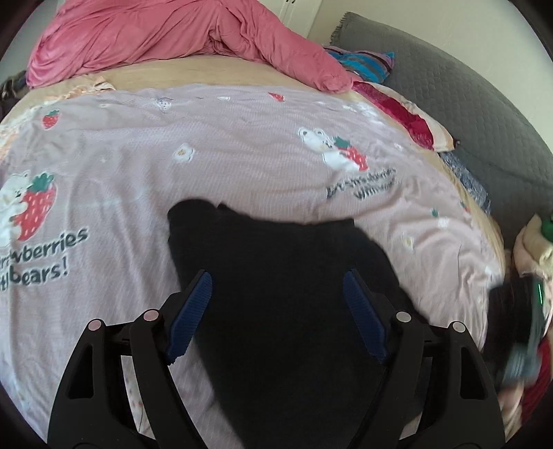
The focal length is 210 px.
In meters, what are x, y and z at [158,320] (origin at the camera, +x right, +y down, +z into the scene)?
(-0.045, 0.038, 0.065)

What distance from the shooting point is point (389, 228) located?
30.6 centimetres

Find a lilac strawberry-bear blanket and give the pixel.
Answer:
(242, 166)

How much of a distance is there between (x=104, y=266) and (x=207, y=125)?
0.899 ft

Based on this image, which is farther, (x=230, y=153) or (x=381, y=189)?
(x=381, y=189)

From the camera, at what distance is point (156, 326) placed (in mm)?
63

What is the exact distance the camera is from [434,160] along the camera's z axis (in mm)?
683

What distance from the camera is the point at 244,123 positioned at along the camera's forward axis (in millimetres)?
367

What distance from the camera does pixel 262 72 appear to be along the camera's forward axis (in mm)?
698

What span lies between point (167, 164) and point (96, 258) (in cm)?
15.4

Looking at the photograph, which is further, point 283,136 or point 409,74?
point 409,74

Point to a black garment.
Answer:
(294, 311)

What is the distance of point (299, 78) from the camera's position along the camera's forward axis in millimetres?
728

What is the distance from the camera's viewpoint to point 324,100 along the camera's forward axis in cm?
59.9

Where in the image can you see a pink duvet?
(156,35)

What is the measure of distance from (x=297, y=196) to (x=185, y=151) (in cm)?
17.2

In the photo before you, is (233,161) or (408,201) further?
(408,201)

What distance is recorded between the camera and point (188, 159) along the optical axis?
0.268 m

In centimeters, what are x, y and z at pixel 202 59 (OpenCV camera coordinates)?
(-31.2, -68.1, 67.5)

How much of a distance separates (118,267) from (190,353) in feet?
0.359
